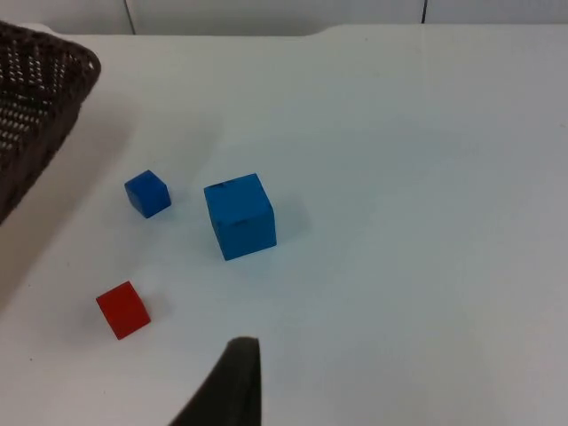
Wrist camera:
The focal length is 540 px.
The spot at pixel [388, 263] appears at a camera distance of 0.475 meters.
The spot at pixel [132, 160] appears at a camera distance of 0.581 meters.
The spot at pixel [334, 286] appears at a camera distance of 0.463 meters.
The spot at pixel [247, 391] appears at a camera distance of 0.090 meters.
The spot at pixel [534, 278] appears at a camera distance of 0.457 meters.
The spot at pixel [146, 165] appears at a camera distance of 0.574 meters.
